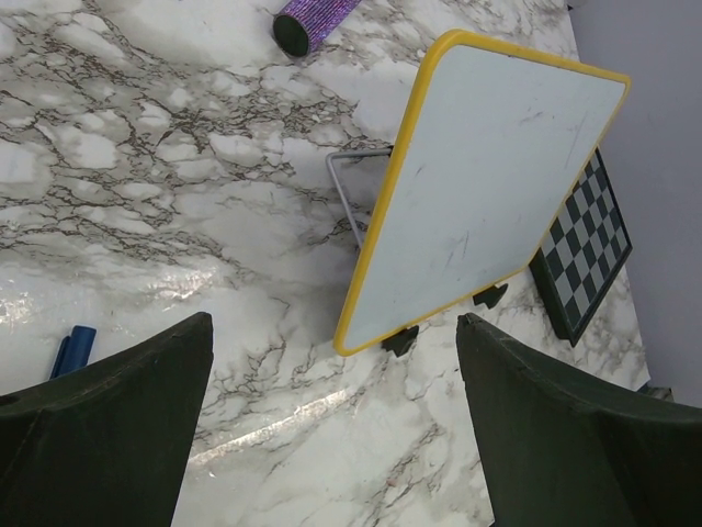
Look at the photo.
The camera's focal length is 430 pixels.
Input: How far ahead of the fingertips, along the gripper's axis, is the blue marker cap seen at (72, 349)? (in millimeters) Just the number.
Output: 27
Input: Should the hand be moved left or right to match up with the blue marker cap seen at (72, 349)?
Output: left
